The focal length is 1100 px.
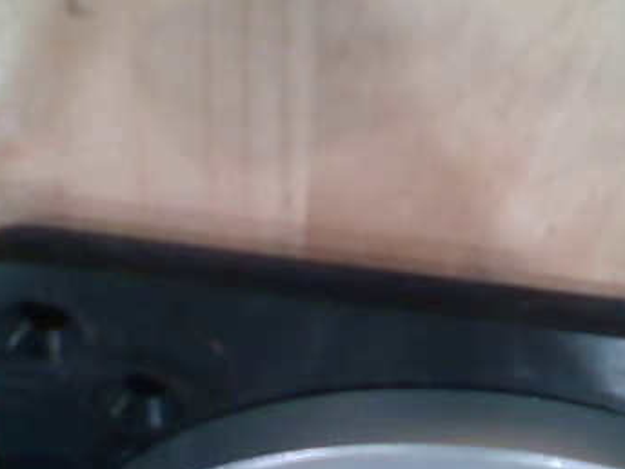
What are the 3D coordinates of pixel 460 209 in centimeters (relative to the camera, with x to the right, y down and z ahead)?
(1.6, -0.3, 11.9)

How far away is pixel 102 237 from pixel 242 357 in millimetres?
22

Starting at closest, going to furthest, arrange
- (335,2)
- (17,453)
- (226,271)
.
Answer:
1. (335,2)
2. (226,271)
3. (17,453)

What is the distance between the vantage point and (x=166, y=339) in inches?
5.16

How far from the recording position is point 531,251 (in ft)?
0.40

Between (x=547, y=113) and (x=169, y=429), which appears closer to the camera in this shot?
(x=547, y=113)

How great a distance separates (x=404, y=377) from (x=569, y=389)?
19mm

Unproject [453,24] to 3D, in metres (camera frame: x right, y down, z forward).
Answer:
(0.013, -0.019, 0.103)

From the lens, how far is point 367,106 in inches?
4.35

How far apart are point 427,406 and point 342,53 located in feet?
0.15

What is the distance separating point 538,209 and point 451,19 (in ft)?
0.08

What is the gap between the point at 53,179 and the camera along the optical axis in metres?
0.12

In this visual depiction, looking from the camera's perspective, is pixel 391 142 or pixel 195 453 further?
pixel 195 453

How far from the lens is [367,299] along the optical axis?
0.406 ft

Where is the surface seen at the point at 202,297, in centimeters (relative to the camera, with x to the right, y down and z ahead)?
(-1.3, 0.7, 12.5)

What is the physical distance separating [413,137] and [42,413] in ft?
0.21

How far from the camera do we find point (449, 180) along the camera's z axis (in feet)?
0.38

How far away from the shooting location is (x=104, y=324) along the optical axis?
5.14 inches

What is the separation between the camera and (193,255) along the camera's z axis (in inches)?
4.97

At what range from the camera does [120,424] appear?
144 mm

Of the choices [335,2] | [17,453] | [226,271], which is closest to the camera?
[335,2]

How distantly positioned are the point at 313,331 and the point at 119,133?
0.03m

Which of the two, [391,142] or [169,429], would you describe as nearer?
[391,142]
